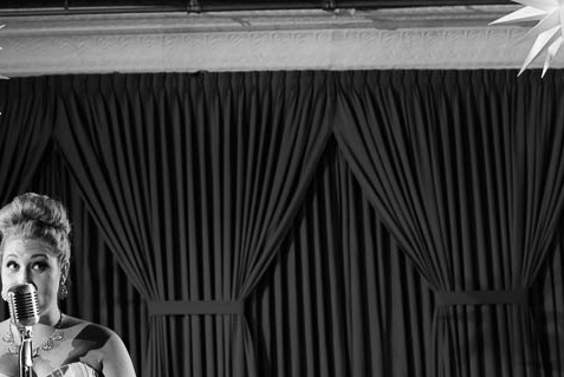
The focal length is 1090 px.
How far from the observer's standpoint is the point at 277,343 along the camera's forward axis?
281 inches

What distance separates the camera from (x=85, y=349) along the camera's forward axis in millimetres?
3531

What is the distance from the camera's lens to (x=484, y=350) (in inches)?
281

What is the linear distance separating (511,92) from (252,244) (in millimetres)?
2071

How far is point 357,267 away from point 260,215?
0.75 meters

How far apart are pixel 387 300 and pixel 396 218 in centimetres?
56

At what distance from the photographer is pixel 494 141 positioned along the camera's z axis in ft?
24.4

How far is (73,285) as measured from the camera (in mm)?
7204

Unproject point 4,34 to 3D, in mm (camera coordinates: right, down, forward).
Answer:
(-1910, -1057, 7387)

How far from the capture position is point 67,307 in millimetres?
7155

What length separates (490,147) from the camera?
7478mm

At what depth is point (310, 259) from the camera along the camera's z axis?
734cm

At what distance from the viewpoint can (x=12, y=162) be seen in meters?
7.16

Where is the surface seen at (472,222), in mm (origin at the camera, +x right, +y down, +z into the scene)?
(1276, 231, 7367)

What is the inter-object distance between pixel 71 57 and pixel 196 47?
2.84 ft

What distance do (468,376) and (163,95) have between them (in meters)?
2.75

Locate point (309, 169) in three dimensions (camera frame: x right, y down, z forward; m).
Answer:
(0.18, -0.13, 7.29)

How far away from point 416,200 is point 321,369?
4.24 feet
